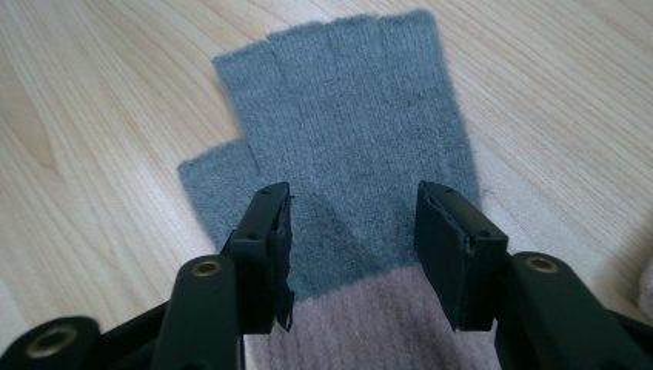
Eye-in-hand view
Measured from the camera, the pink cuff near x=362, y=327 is 117 millimetres away.
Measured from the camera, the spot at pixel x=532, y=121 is 130 millimetres away.
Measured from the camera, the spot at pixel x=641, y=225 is 118 millimetres away.
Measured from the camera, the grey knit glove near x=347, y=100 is 136 millimetres away.
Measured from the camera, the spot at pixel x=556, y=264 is 66 millimetres away.
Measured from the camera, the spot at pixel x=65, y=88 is 151 millimetres away.
